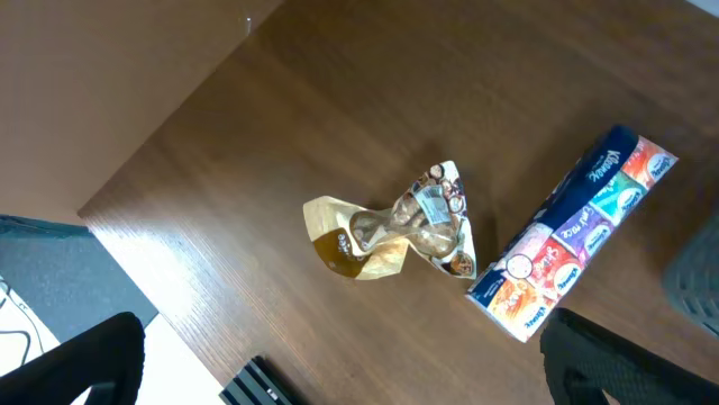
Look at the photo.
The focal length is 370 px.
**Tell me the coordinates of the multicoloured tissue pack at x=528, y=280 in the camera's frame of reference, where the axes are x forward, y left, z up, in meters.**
(0.395, -0.182, -0.084)

